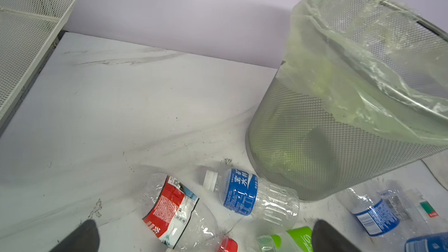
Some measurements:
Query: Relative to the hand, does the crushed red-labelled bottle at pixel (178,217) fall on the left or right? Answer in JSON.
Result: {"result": "left"}
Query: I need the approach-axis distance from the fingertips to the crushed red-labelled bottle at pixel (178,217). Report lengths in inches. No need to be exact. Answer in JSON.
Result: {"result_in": 6}
